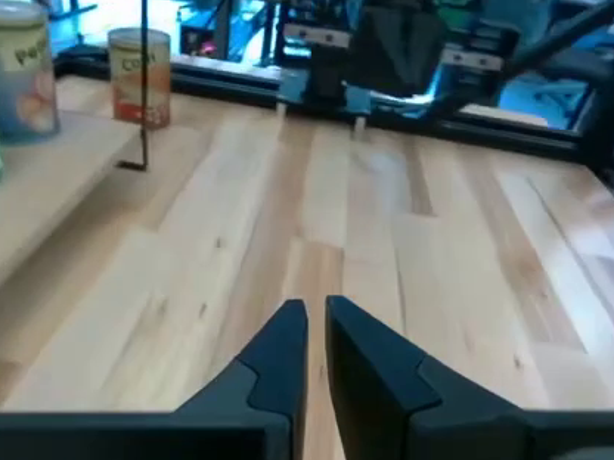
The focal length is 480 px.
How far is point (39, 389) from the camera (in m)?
0.261
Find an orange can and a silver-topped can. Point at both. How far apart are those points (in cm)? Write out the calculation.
Orange can: pixel (124, 44), depth ≈ 49.2 cm
Silver-topped can: pixel (0, 25), depth ≈ 34.0 cm
Offset across the image ≈ 6.4 cm
Depth offset = 49.2 - 34.0 = 15.2 cm
Total distance = √(offset across the image² + depth offset²) = √(6.4² + 15.2²) = 16.5 cm
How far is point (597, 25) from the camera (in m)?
0.547
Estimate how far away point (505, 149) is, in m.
0.639
